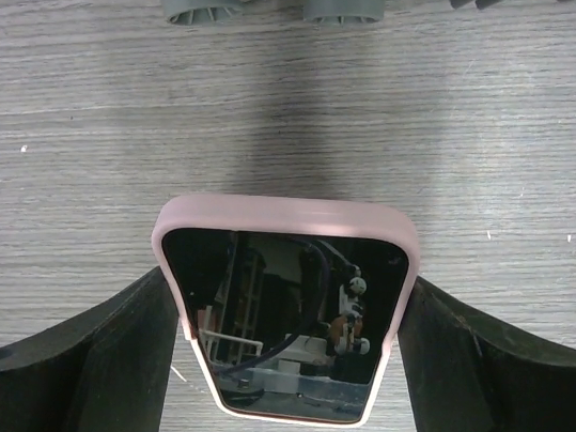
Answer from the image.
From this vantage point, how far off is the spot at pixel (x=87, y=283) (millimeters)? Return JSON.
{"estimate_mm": 203}
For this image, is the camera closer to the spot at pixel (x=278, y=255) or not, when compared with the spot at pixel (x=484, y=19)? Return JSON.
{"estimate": true}
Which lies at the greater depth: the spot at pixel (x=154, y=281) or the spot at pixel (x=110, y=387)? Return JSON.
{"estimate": "spot at pixel (x=154, y=281)"}
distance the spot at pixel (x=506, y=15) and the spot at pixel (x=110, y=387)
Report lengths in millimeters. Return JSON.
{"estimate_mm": 168}
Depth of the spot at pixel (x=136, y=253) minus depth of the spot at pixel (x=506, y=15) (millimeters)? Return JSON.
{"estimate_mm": 47}
